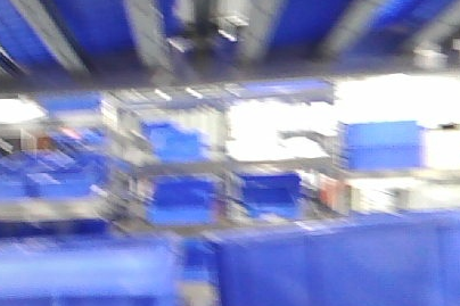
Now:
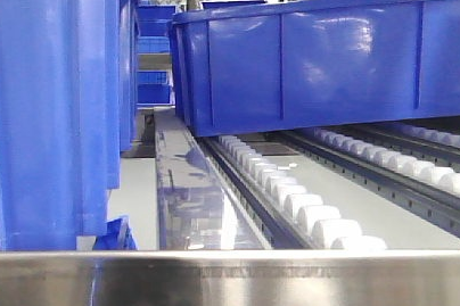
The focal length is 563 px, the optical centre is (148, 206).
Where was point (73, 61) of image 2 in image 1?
out of view
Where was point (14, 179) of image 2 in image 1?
out of view
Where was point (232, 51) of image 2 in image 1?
[264, 270]
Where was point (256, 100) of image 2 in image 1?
out of view
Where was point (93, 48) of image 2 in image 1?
out of view
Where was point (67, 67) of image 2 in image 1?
out of view
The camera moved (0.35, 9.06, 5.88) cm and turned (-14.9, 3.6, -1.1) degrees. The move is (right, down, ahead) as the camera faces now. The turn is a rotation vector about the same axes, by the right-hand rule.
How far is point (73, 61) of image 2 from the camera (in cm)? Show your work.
Match in image 1: out of view, so can't triangulate
Depth: about 21.9 cm
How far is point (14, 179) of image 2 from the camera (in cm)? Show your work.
Match in image 1: out of view, so can't triangulate
Depth: about 21.5 cm
